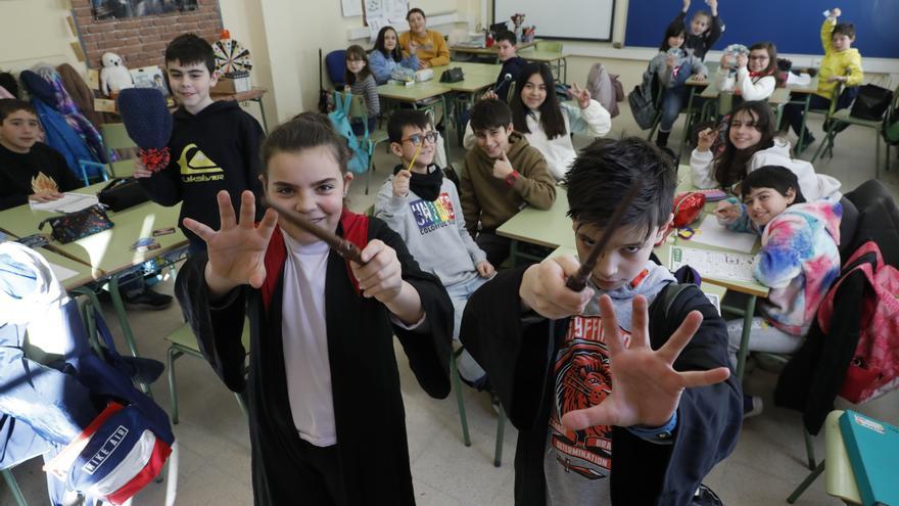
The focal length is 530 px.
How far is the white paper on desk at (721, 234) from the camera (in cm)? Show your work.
Opposite edges: (694, 230), (752, 251)
Actual span ≈ 26.0 cm
Span in pixels = √((752 - 694)² + (251 - 230)²) = 62 px
Depth = focal length · actual span / span in pixels = 530 · 26.0 / 62 = 222.3 cm
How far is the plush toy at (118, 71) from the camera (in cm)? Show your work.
Opposite edges: (111, 52), (111, 97)
Actual span ≈ 39.0 cm
Span in pixels = 97 - 52 = 45 px
Depth = focal length · actual span / span in pixels = 530 · 39.0 / 45 = 459.3 cm
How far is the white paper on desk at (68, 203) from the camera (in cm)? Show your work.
Opposite edges: (29, 207), (98, 199)
Actual span ≈ 34.3 cm
Span in pixels = √((98 - 29)² + (207 - 199)²) = 69 px
Depth = focal length · actual span / span in pixels = 530 · 34.3 / 69 = 263.5 cm
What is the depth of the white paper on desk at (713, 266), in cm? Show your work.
Opposite edges: (671, 259), (753, 269)
Actual span ≈ 31.8 cm
Span in pixels = √((753 - 671)² + (269 - 259)²) = 83 px
Depth = focal length · actual span / span in pixels = 530 · 31.8 / 83 = 203.1 cm
